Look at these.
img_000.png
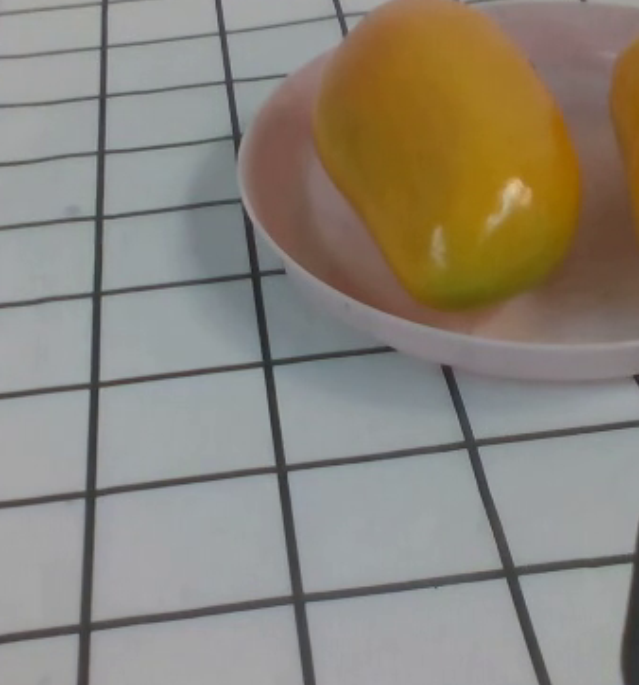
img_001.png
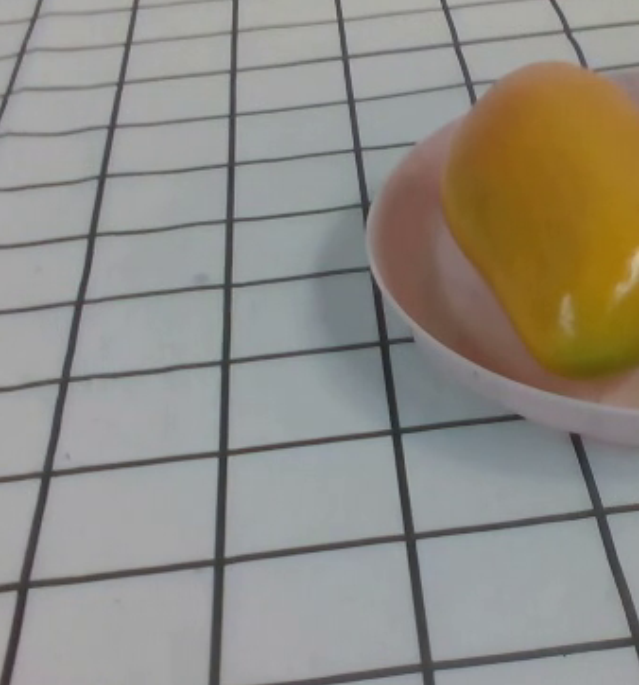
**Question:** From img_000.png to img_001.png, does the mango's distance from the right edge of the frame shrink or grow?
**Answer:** shrink

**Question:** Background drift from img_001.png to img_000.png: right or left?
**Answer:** left

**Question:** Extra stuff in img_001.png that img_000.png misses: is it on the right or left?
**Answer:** left

